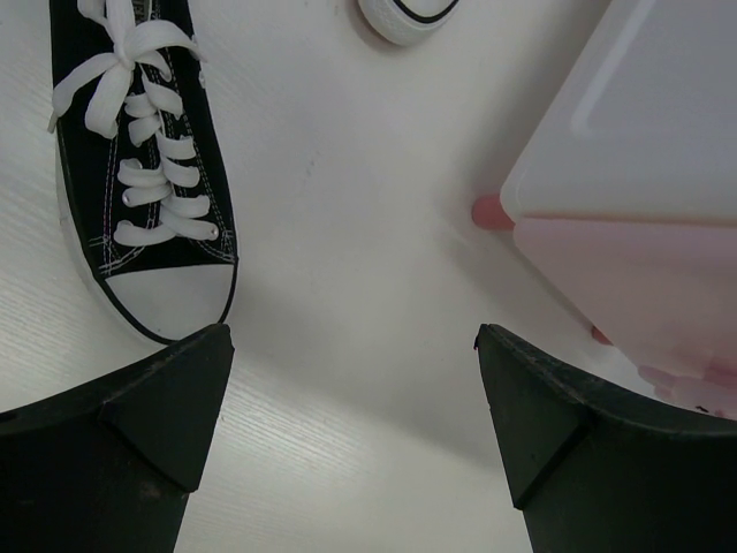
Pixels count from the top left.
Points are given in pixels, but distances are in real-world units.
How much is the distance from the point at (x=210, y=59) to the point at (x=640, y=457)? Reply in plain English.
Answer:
The Euclidean distance from the point at (x=210, y=59) to the point at (x=640, y=457) measures 30.3 centimetres.
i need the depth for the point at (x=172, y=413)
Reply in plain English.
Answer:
From where the picture was taken, the point at (x=172, y=413) is about 10.7 centimetres away.
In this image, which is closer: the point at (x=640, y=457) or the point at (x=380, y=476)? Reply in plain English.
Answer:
In the comparison between the point at (x=640, y=457) and the point at (x=380, y=476), the closer to the camera is the point at (x=640, y=457).
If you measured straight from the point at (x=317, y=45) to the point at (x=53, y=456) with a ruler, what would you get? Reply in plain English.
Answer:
The estimated distance from the point at (x=53, y=456) to the point at (x=317, y=45) is 30.4 centimetres.
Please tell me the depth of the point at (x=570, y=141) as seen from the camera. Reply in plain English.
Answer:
In camera coordinates, the point at (x=570, y=141) has a depth of 27.8 centimetres.
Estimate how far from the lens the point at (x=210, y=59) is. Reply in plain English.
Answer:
The point at (x=210, y=59) sits 27.6 centimetres from the camera.
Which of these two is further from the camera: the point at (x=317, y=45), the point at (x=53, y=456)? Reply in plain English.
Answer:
Between the point at (x=317, y=45) and the point at (x=53, y=456), the one lying at greater depth is the point at (x=317, y=45).
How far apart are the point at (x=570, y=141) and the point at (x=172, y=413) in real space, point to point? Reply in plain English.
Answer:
Going straight from the point at (x=570, y=141) to the point at (x=172, y=413) covers 26.9 centimetres.
